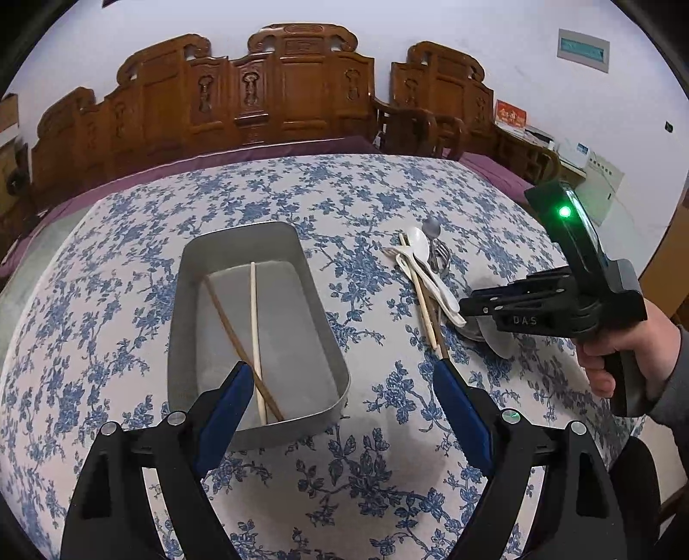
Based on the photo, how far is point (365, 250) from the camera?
33.5 centimetres

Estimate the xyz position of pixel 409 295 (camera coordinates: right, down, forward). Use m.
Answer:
(0.072, 0.003, 0.285)

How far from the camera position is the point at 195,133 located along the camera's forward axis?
922 millimetres

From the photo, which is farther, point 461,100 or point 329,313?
point 461,100

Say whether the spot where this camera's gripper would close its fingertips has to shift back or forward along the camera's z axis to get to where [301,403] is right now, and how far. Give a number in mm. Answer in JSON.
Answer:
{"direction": "forward", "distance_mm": 65}

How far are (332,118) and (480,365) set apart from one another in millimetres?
1246

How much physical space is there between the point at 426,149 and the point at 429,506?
34.79 inches

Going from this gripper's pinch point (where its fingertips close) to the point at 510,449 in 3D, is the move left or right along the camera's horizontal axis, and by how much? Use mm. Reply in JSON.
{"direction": "right", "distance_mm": 49}

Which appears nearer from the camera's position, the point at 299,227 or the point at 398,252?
the point at 398,252

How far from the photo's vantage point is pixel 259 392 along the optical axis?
19.3 centimetres

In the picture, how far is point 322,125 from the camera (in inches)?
42.22

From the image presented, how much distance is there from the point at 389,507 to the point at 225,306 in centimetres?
23.6

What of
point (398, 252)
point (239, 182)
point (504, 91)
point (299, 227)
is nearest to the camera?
point (398, 252)

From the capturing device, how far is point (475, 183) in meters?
0.582

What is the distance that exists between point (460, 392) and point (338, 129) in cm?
130.8

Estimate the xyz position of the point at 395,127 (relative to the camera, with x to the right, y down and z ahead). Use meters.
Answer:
(0.202, -0.657, 0.888)

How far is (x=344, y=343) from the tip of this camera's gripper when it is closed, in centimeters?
10.8

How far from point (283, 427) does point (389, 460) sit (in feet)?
0.279

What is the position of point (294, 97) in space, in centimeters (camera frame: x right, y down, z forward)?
(-23.0, -90.8, 97.0)

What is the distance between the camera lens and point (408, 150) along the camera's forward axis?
847mm

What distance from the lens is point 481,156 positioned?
1228 mm

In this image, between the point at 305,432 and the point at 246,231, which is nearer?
the point at 305,432

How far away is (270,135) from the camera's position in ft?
3.407

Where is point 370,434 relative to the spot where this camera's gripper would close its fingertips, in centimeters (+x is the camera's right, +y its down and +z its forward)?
(2.0, 7.3, 5.1)

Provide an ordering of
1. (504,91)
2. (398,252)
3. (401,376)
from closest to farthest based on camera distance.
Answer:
(401,376) < (398,252) < (504,91)

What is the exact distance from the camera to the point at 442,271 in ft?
1.037

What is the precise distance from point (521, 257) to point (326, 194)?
0.354m
